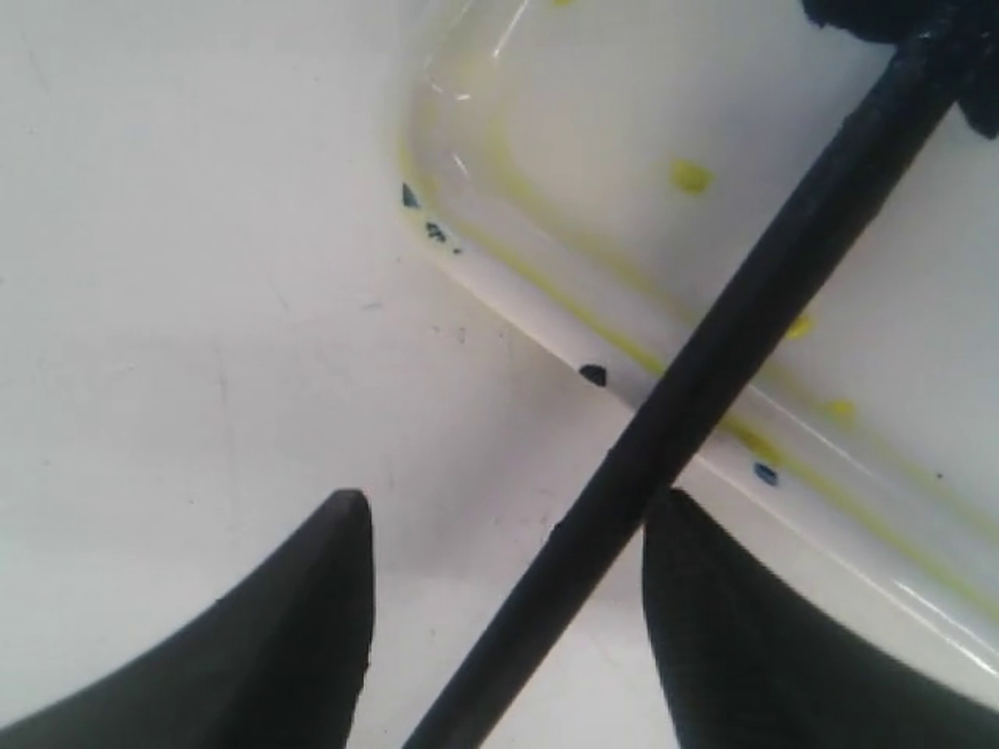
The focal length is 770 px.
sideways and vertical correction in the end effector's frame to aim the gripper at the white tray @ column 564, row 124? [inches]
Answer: It's 0.5 inches right and 2.3 inches up in the gripper's frame.
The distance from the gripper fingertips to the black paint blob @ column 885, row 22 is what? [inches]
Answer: I'd put it at 4.5 inches.
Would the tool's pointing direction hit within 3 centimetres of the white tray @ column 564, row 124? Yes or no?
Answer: no
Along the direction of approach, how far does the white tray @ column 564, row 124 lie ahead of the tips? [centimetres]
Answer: About 5.8 centimetres.
